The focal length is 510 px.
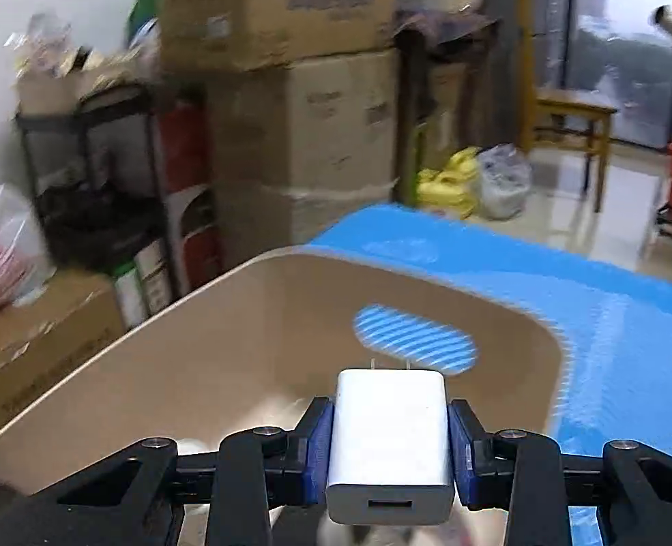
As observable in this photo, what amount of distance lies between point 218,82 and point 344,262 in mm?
845

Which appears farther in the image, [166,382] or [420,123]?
[420,123]

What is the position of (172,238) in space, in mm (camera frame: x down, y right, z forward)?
(-86, -395, 1192)

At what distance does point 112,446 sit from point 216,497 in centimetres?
22.3

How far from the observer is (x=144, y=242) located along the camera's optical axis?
114.1 centimetres

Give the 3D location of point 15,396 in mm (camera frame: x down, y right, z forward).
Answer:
(226, -629, 829)

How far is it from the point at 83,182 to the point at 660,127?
121.86 inches

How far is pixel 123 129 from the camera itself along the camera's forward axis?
1.10 metres

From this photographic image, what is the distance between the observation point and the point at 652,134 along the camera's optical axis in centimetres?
267.9

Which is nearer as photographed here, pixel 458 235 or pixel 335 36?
pixel 458 235

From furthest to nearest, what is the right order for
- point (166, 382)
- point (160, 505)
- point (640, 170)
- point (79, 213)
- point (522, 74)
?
point (640, 170) → point (522, 74) → point (79, 213) → point (166, 382) → point (160, 505)

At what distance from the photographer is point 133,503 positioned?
7.0 cm

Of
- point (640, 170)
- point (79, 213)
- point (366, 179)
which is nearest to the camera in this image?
point (79, 213)

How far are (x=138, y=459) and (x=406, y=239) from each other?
0.56 metres

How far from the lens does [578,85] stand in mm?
2799

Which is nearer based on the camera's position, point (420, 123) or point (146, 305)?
point (146, 305)

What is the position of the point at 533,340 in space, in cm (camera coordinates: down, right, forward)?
(3.7, 10.9, 26.7)

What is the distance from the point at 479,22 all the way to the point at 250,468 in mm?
1730

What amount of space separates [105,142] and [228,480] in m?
1.28

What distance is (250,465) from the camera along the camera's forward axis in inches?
3.29

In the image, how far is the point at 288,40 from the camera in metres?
0.90

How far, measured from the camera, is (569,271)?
54.6cm

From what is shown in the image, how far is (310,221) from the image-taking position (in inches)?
43.82
